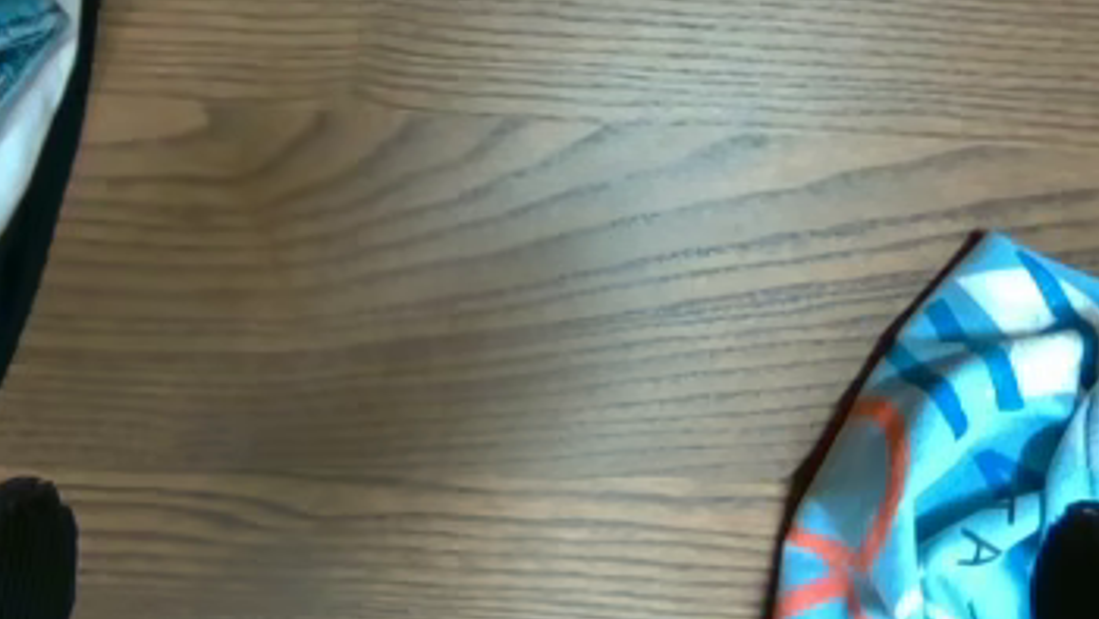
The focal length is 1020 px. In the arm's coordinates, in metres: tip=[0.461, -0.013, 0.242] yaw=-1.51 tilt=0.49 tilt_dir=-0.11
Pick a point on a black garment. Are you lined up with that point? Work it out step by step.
Black garment: pixel (4, 300)
Going straight down, the gripper lands at: (492, 296)
Error right in the picture: about -0.149 m
Error up in the picture: about 0.000 m
Picture right, in the arm's axes = (cos(yaw), sin(yaw)) = (cos(-1.51), sin(-1.51)) = (0.061, -0.998)
Picture up, in the arm's axes = (-sin(yaw), cos(yaw)) = (0.998, 0.061)
Move = error right * picture right + error up * picture up = -0.149 * (0.061, -0.998) + 0.000 * (0.998, 0.061) = (-0.009, 0.149) m
Target = tip + move = (0.461, -0.013) + (-0.009, 0.149) = (0.452, 0.136) m
Length of the move = sqrt((-0.009)^2 + 0.149^2) = 0.149 m
Lined up (within 0.02 m)? 0.149 >= 0.02, so no
